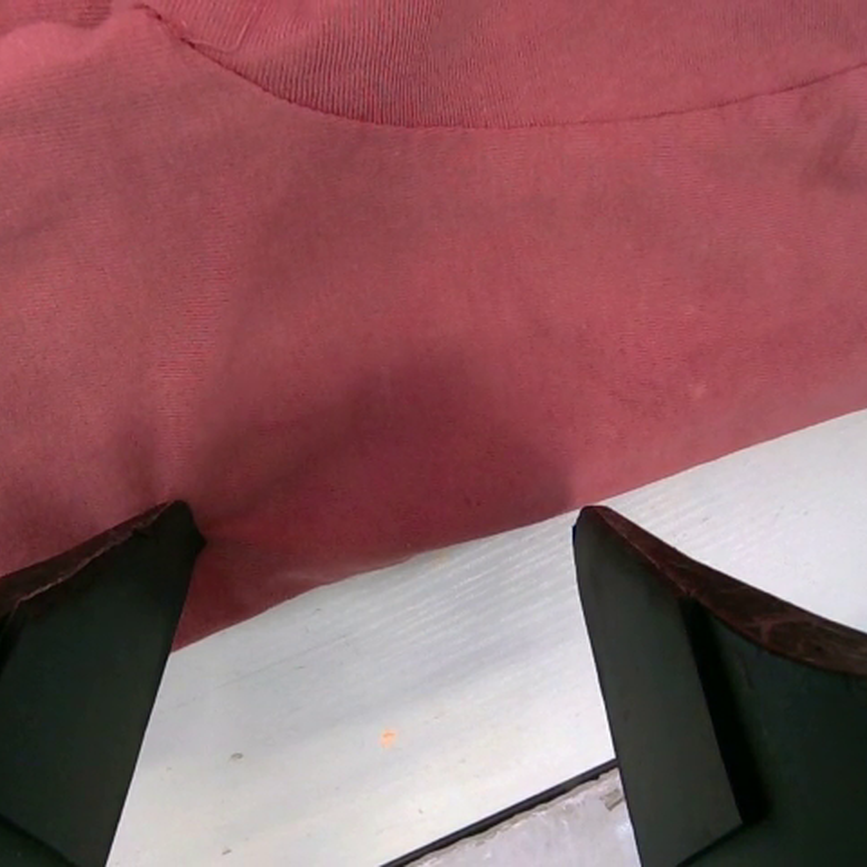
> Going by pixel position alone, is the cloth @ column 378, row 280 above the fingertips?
yes
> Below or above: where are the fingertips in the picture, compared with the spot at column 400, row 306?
below
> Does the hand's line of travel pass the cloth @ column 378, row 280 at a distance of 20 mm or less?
no
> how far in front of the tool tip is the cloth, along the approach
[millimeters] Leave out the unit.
28
